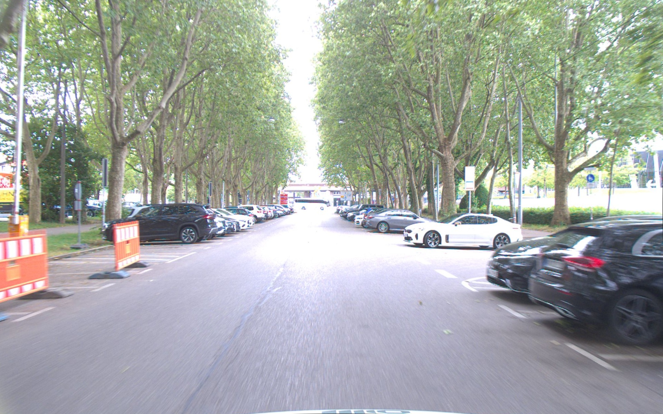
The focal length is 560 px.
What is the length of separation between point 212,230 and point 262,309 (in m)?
15.6

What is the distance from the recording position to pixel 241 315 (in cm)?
776

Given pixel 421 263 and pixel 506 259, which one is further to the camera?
pixel 421 263

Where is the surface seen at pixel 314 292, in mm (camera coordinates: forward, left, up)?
(9954, 400, -1505)

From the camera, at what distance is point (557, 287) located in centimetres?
696

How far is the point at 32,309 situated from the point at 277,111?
53.7m

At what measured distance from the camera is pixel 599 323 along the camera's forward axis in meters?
6.55

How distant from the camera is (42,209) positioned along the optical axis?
38.9 metres

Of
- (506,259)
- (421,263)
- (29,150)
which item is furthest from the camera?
(29,150)

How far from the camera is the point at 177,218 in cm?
2327

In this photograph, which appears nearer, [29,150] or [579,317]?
[579,317]

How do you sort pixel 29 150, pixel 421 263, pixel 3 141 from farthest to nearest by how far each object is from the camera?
pixel 3 141 → pixel 29 150 → pixel 421 263

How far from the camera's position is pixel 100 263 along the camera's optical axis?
1593 cm

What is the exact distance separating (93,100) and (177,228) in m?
38.1

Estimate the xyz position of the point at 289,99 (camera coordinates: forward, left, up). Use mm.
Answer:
(63323, 5385, 11311)

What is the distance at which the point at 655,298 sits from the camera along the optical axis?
20.8ft

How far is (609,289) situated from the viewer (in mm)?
6470

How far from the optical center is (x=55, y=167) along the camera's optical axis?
4098cm

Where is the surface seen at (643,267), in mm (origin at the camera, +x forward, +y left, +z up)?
(6443, -3545, -704)

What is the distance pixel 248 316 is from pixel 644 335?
4943 millimetres

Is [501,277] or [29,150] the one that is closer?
[501,277]

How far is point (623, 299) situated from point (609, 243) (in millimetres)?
685

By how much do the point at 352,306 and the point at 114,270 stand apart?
7.84 m
